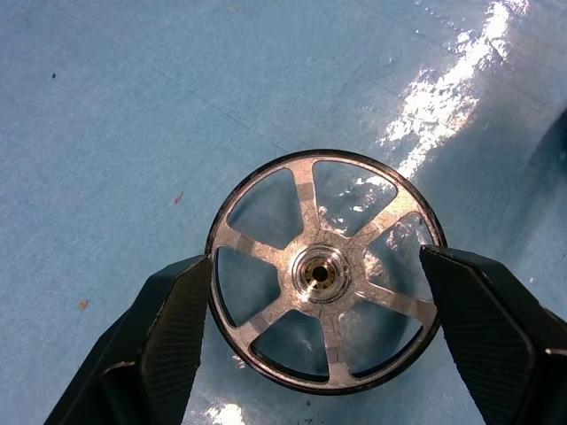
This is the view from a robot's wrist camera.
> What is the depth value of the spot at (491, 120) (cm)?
15.7 cm
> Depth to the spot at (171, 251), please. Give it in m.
0.144 m
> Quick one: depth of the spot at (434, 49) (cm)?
16.6 cm
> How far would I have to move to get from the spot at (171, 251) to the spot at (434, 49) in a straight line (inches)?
6.1 in
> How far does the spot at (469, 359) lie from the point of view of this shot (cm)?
7.9 cm
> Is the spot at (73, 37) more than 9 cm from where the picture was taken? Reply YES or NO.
YES
